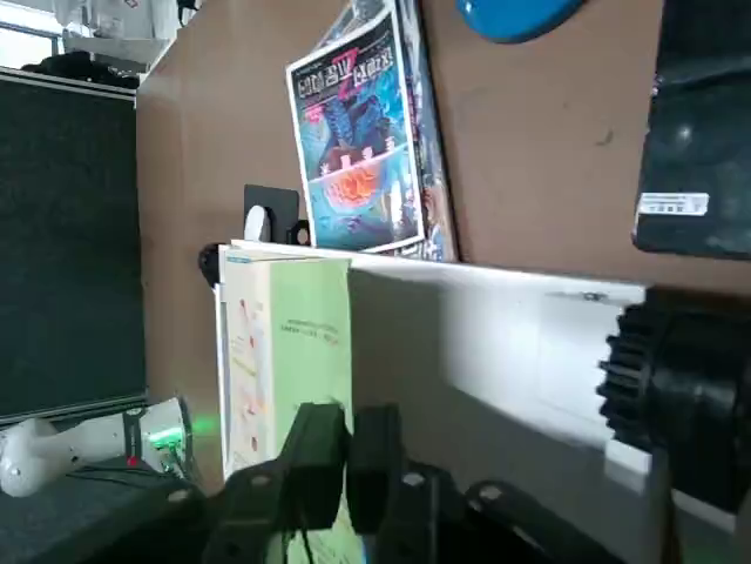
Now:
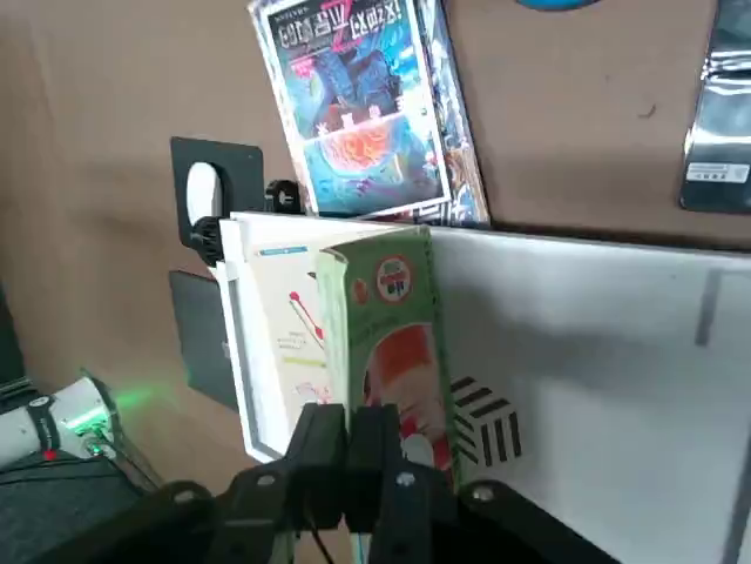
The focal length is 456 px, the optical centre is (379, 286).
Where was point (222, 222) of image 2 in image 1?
[221, 247]
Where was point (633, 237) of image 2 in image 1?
hidden
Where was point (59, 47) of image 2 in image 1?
[193, 117]
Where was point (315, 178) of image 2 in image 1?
[316, 215]
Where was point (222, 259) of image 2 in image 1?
[218, 281]
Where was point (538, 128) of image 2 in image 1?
[502, 163]
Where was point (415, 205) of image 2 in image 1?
[397, 243]
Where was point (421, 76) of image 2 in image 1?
[405, 117]
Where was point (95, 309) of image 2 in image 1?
[188, 336]
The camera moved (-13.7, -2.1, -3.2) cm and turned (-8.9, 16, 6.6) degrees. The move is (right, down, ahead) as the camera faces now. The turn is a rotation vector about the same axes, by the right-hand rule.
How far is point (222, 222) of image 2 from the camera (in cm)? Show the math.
Same point in image 1: (221, 247)
Lens distortion: small
With the camera's turn undone = (221, 247) rotated by (8.9, -16, -6.6) degrees = (43, 192)
Shift in x = 43 - 222 = -179 px
Pixels from centre = 43 - 379 = -336 px
Depth = (focal length · move right - pixels from centre · move ahead) / shift = (456 · (-13.7) - (-336) · (-3.2)) / (-179) = (-6247.2 - 1075.2) / (-179) = -7322.4 / (-179) = 40.9 cm
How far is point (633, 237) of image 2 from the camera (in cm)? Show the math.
Same point in image 1: hidden, so can't triangulate
Depth ≈ 32.3 cm
